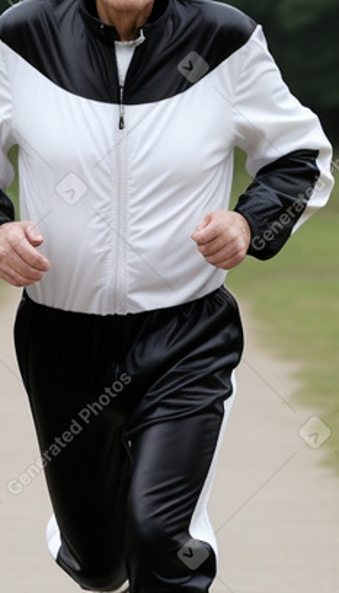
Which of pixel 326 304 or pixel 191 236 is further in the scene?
pixel 326 304

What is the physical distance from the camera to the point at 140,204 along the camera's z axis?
8446mm

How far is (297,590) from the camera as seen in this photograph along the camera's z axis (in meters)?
14.2

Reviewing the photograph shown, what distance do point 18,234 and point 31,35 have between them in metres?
0.67

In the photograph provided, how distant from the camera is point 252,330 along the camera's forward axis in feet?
119

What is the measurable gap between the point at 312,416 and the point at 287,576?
9.61m

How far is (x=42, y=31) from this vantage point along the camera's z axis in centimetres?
871

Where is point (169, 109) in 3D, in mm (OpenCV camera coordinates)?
(0, -408, 8524)

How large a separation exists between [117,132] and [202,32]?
1.28ft

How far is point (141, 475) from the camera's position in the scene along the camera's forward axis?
332 inches

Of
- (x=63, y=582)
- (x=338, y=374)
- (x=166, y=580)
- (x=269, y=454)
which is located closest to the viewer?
(x=166, y=580)

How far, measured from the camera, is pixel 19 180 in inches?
348

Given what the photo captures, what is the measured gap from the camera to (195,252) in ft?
28.0

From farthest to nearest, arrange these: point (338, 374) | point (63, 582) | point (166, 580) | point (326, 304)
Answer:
point (326, 304)
point (338, 374)
point (63, 582)
point (166, 580)

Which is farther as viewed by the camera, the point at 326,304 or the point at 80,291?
the point at 326,304

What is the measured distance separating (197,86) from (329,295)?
120 feet

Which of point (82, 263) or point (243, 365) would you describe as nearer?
point (82, 263)

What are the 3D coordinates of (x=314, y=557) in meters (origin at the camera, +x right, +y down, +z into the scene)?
(0.57, 1.03, 15.42)

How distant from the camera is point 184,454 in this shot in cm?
848

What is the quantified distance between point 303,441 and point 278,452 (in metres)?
1.06

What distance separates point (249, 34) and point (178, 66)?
0.21 m

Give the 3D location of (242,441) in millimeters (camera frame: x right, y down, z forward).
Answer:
(407, 810, 21871)

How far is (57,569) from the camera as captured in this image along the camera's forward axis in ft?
49.3
